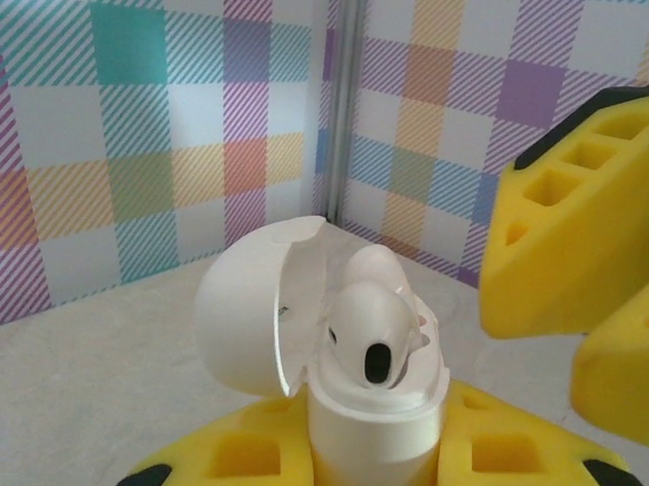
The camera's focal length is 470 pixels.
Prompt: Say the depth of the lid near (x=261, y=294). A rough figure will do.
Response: Approximately 65 millimetres

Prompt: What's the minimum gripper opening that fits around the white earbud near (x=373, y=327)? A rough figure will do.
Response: Approximately 11 millimetres

